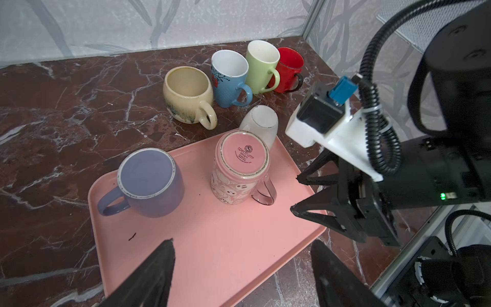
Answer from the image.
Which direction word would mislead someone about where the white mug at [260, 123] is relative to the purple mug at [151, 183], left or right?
left

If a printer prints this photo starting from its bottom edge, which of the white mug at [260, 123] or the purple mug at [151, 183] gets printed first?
the purple mug

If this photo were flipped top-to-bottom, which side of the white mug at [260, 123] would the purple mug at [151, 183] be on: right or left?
left

